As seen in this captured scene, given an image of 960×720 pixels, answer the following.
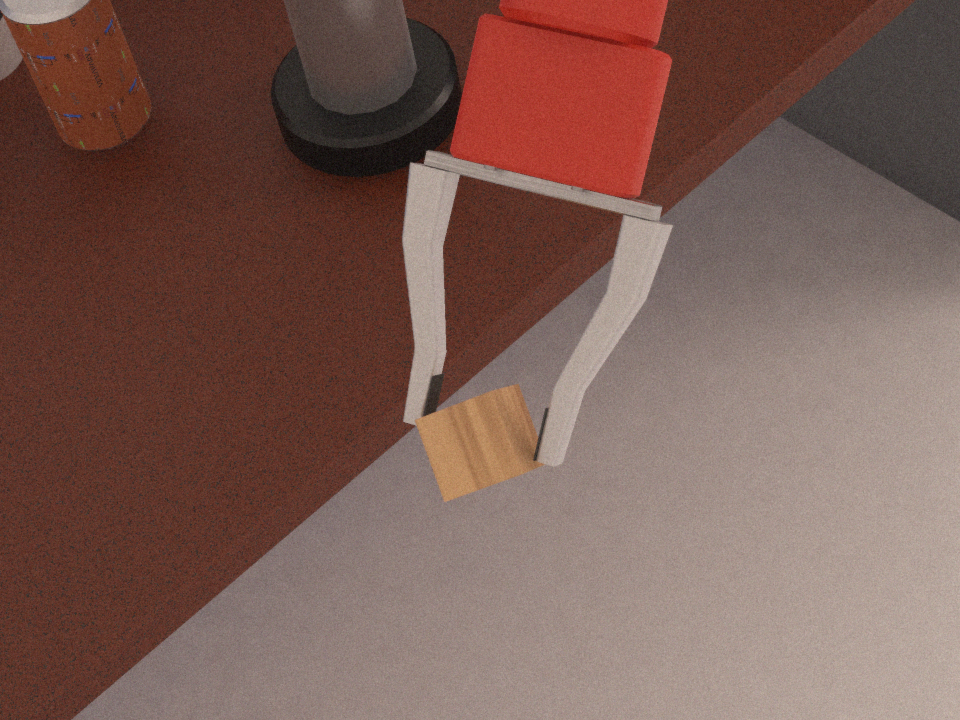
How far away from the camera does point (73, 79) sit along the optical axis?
42.25 inches

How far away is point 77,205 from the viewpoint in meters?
1.103

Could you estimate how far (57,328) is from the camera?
104.1cm

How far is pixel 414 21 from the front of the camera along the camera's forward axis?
1.115 m

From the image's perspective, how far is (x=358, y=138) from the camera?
1.056 m

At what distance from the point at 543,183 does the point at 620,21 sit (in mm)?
65

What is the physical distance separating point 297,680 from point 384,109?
0.678 metres

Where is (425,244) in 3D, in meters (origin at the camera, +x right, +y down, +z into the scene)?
(-0.020, -0.043, 0.619)

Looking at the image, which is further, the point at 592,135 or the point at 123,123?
the point at 123,123

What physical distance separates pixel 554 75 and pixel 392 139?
1.558ft

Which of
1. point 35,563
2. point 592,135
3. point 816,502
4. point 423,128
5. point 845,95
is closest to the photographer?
point 592,135

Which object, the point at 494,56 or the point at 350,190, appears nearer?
the point at 494,56

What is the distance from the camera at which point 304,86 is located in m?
1.091

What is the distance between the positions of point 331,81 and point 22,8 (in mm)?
197

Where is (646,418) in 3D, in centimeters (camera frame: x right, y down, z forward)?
(16.8, 5.9, 167.9)

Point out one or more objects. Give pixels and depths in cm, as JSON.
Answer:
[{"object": "block", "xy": [479, 441], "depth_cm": 60.8}]

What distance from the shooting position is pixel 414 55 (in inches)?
43.11

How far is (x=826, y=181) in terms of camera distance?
183.4 centimetres
